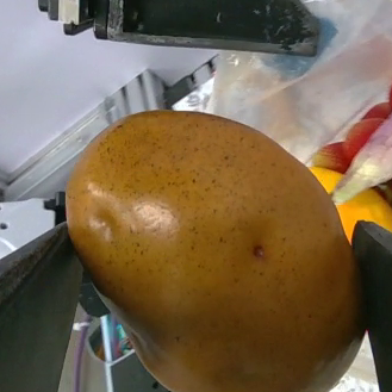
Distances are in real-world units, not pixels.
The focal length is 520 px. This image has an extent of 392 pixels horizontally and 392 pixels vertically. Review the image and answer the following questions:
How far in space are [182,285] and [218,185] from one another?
0.075 feet

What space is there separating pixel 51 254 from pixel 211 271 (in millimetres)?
37

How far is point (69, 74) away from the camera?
2.224ft

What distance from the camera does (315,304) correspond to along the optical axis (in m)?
0.112

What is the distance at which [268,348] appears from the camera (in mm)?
111

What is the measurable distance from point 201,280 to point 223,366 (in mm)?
20

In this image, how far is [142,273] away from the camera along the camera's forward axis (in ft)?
0.367

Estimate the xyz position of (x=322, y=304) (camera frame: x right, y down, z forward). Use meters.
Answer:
(0.028, 0.024, 0.113)

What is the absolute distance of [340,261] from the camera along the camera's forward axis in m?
0.119

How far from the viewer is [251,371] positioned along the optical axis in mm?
112

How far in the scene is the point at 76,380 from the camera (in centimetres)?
54.7

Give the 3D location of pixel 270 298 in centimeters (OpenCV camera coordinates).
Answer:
(1.6, 2.2, 11.0)

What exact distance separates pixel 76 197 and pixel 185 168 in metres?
0.027

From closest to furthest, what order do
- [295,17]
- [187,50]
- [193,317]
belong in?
[193,317]
[295,17]
[187,50]

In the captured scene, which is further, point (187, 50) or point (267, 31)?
point (187, 50)

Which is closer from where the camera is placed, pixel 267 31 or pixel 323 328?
pixel 323 328

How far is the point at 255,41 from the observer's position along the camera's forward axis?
0.196 meters

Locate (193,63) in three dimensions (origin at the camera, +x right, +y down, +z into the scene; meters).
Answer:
(-0.003, -0.175, 0.675)

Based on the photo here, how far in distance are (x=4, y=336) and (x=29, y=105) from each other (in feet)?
2.155

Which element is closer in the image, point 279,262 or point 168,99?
point 279,262

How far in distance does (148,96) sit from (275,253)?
57.9 centimetres

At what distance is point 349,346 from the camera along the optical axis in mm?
120

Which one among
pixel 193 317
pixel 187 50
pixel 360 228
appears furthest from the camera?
pixel 187 50
